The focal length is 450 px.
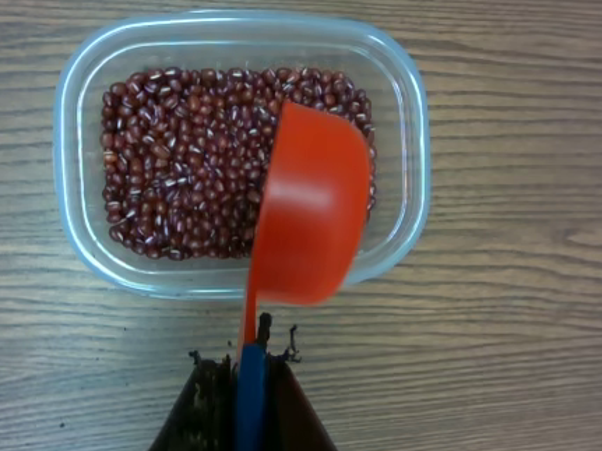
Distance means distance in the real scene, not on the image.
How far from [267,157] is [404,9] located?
0.137m

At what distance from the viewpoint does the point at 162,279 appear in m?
0.184

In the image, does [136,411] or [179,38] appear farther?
[136,411]

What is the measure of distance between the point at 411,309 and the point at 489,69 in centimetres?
16.0

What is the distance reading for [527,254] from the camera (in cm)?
30.9

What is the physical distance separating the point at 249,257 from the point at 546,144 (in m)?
0.214

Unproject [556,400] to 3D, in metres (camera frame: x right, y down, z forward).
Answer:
(0.168, 0.116, 0.319)

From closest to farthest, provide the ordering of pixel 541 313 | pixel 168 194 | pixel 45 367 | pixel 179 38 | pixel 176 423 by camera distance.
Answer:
pixel 176 423 → pixel 179 38 → pixel 168 194 → pixel 45 367 → pixel 541 313

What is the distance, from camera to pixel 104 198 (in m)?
0.202

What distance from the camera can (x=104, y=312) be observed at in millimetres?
244

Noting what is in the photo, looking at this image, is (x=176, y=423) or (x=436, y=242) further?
(x=436, y=242)

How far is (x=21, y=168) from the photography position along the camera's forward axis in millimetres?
231

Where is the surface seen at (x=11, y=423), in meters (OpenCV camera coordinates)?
(-0.159, 0.109, 0.234)

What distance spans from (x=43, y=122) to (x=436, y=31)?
0.239 m

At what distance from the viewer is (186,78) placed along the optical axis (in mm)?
212

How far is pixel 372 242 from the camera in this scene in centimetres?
21.9

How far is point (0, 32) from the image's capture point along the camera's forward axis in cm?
22.6
